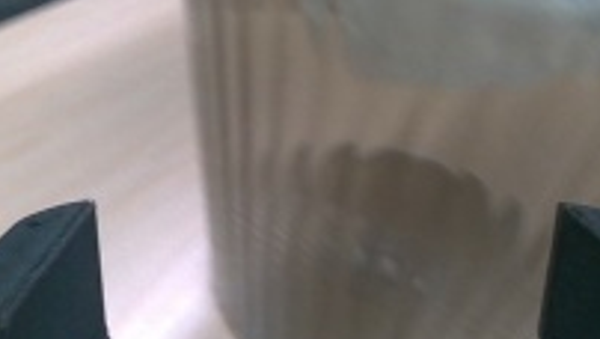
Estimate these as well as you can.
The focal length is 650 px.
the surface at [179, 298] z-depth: 29.2 cm
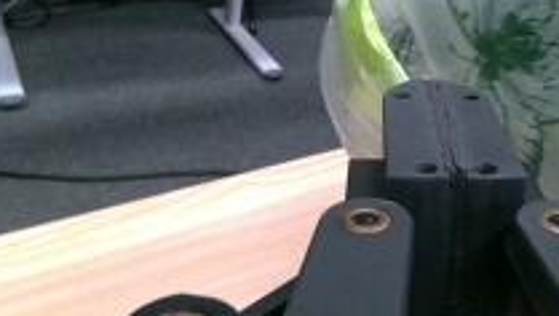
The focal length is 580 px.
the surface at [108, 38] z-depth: 198.9 cm
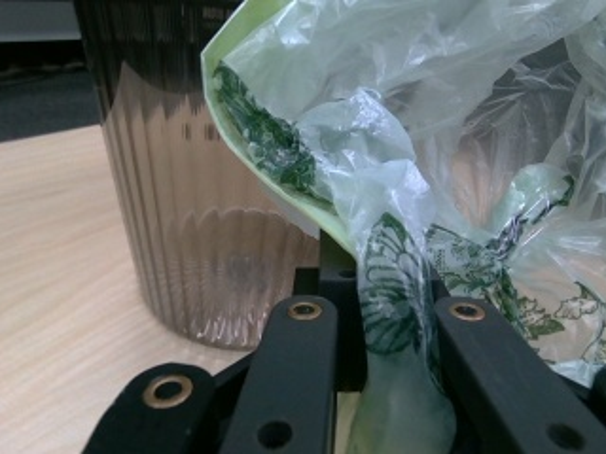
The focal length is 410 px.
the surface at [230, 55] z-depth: 12.2 cm
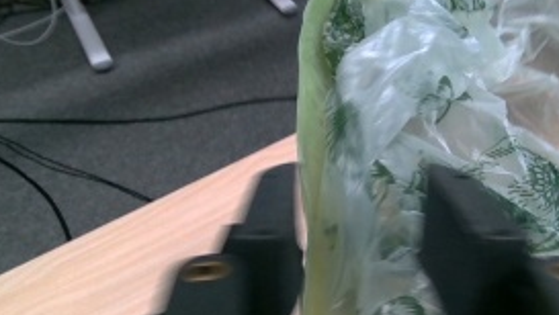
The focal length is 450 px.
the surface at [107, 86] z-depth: 156.4 cm
